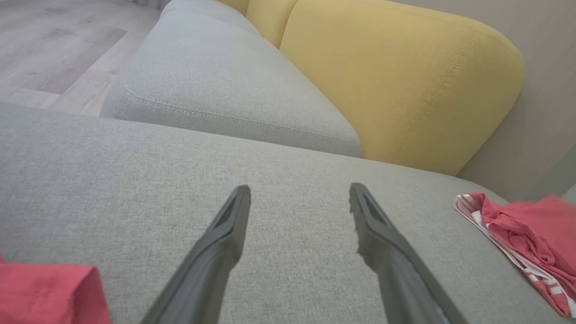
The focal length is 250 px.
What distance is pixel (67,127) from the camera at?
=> Looks like 24.9 cm.
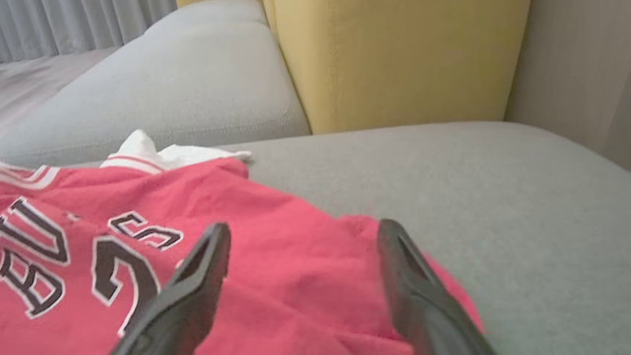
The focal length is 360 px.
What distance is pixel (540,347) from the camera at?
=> Looks like 18.8 cm.
